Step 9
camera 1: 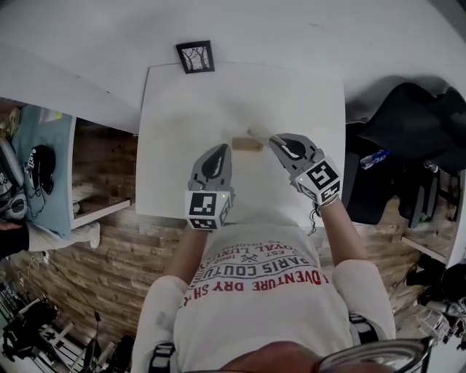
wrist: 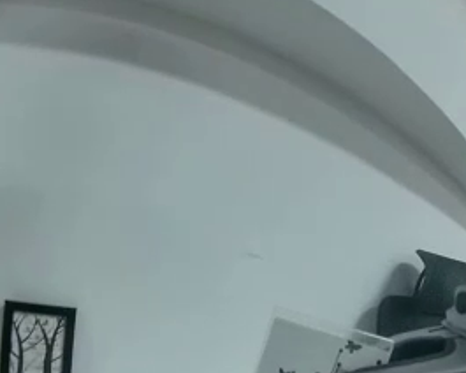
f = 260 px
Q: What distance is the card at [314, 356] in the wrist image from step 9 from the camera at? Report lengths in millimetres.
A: 147mm.
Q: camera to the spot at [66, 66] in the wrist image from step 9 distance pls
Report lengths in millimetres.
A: 402mm.
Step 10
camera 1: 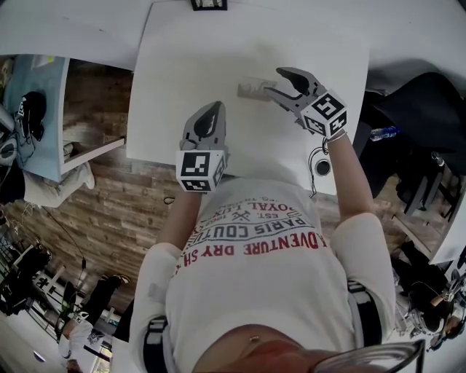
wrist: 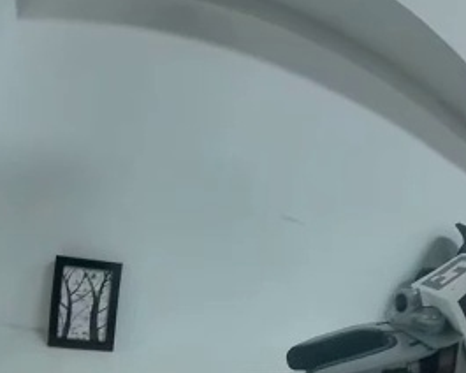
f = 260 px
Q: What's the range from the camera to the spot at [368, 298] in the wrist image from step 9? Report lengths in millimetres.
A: 611mm.
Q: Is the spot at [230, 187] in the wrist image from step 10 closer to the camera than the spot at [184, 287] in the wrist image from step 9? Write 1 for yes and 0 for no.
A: 0
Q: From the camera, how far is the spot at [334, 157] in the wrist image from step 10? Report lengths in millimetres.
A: 556mm.
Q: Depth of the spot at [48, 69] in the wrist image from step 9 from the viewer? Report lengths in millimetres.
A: 389mm.
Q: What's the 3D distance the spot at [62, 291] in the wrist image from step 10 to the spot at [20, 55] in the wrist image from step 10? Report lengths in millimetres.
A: 423mm.
